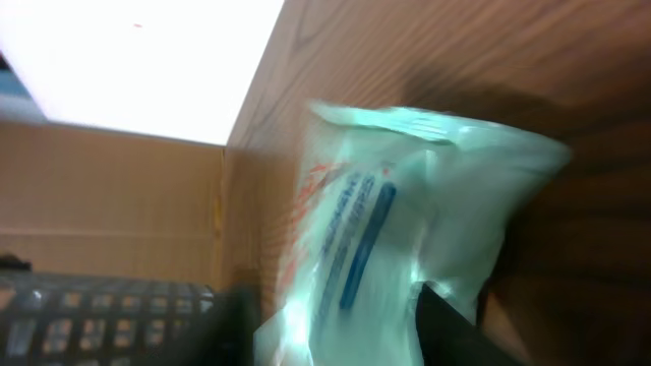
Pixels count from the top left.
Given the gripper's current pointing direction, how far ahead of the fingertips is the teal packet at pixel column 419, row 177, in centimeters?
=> Roughly 1.7 centimeters.
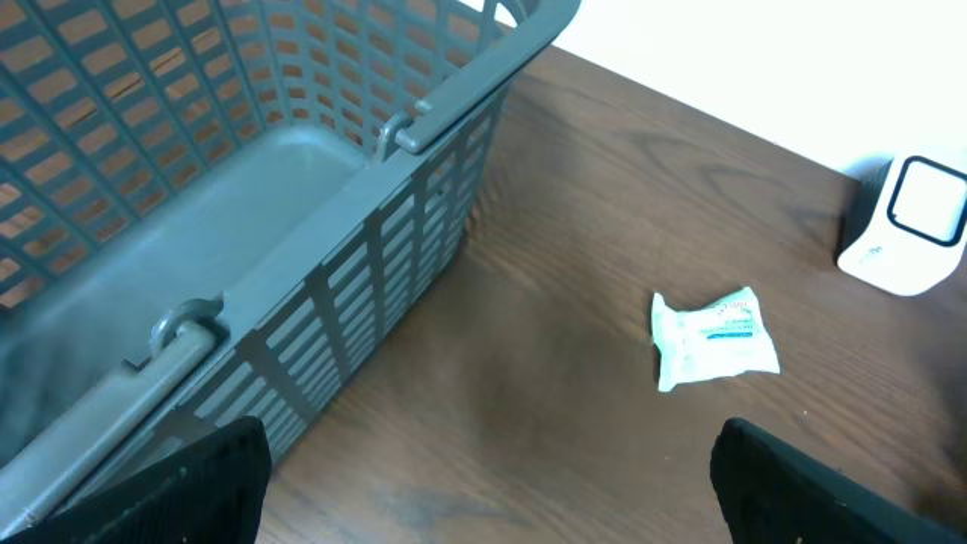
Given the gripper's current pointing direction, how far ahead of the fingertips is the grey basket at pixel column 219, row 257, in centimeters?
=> Roughly 32.1 centimeters.
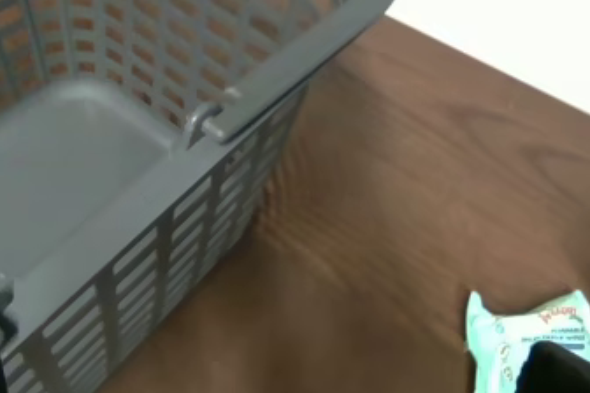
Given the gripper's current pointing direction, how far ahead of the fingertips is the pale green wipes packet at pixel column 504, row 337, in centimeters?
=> Roughly 25.8 centimeters.
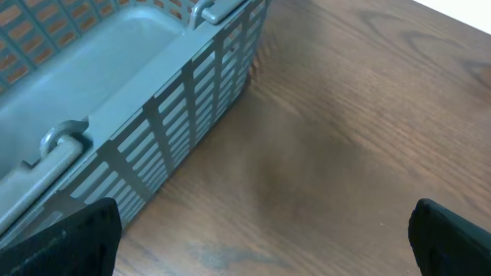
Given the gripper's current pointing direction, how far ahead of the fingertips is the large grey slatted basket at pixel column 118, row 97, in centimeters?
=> Roughly 7.4 centimeters.
